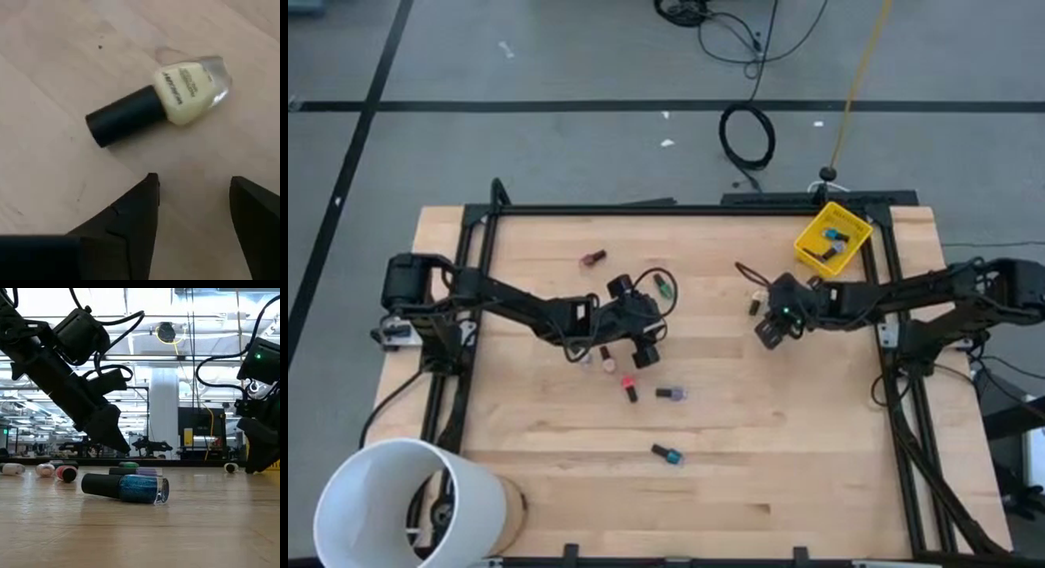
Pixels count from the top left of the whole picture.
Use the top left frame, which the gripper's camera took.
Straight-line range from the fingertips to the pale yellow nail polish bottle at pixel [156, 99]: 0.040 meters.
